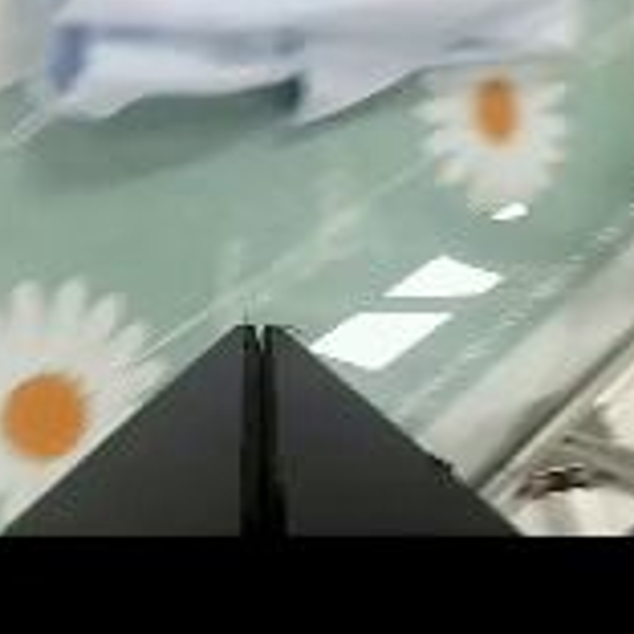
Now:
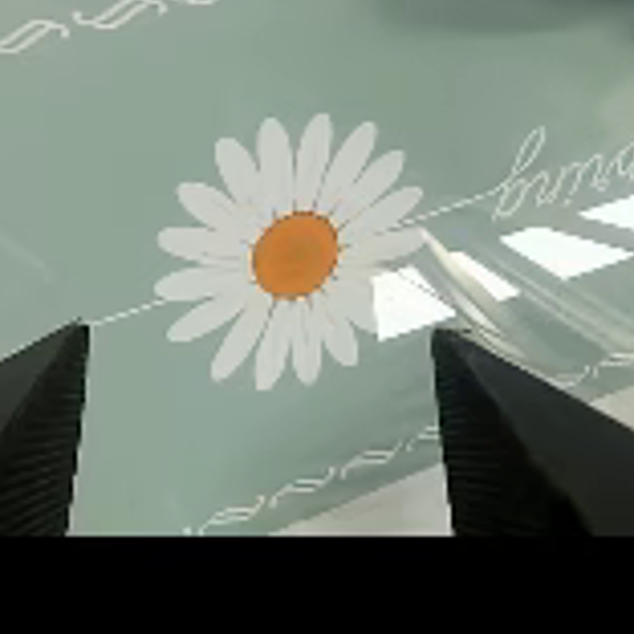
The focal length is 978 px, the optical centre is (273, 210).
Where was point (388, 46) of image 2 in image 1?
[68, 209]
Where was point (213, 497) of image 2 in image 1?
out of view
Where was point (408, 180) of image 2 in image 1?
[127, 324]
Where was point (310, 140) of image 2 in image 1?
[18, 314]
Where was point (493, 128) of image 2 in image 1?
[193, 254]
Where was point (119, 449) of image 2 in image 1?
out of view
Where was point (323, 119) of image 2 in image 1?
[25, 292]
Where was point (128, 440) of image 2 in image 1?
out of view
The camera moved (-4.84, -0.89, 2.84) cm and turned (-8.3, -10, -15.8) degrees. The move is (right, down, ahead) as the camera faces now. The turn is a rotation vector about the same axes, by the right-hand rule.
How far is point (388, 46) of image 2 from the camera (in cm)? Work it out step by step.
In image 1: (68, 209)
Lens distortion: small
With the camera's turn undone = (68, 209) rotated by (8.3, 10, 15.8) degrees = (266, 37)
Parallax in x = 266 - 388 = -122 px
Pixels from centre = 266 - 273 = -7 px
Depth = (focal length * move right - pixels from centre * move ahead) / parallax = (978 * (-4.84) - (-7) * 2.84) / (-122) = (-4733.52 - (-19.88)) / (-122) = -4713.64 / (-122) = 38.6 cm
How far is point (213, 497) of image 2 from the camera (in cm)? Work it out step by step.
In image 1: out of view, so can't triangulate
Depth ≈ 42.2 cm
